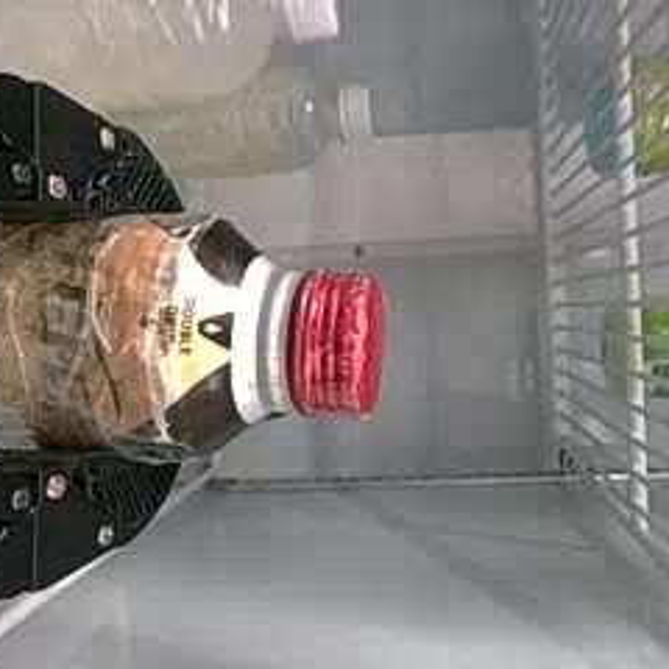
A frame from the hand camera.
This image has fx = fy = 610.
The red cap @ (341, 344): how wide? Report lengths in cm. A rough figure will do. 2 cm wide.
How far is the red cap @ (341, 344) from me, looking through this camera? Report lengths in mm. It's roughly 147 mm from the lens.
